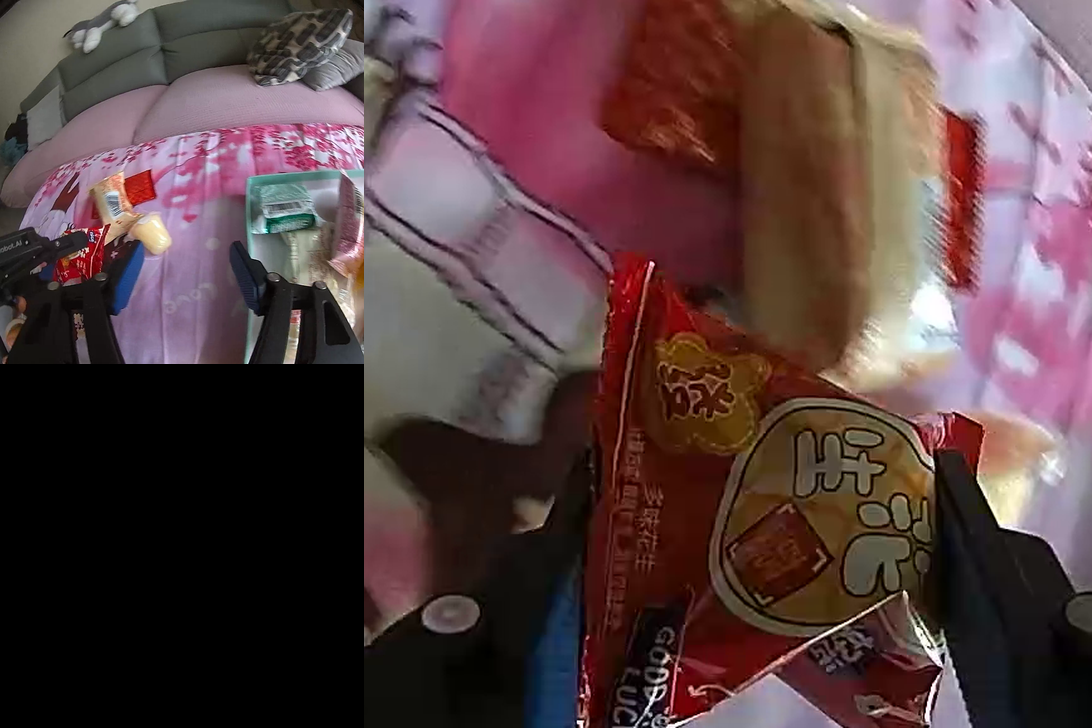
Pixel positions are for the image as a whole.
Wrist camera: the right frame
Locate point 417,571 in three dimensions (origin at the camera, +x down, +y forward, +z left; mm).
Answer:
(41, 138, 60)

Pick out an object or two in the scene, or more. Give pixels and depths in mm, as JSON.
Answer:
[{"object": "red bag", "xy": [755, 540], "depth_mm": 101}]

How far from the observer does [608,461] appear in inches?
4.10

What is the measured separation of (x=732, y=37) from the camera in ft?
0.62

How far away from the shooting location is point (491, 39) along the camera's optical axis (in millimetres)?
156

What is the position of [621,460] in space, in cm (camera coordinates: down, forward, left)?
(1.3, 10.4, 1.4)

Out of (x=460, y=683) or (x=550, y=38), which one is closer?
(x=460, y=683)

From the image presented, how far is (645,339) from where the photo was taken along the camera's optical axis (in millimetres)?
110

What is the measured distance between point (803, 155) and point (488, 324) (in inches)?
2.98

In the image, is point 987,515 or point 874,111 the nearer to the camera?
point 987,515

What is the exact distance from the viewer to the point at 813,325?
164 millimetres

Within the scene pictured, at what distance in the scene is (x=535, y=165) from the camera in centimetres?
16.1

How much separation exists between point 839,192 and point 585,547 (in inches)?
3.74

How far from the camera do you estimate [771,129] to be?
0.17 m

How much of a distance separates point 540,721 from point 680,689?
2.6 centimetres

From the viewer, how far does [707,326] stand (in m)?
0.11

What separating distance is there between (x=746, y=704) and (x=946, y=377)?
0.11m

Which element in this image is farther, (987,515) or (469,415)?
(469,415)
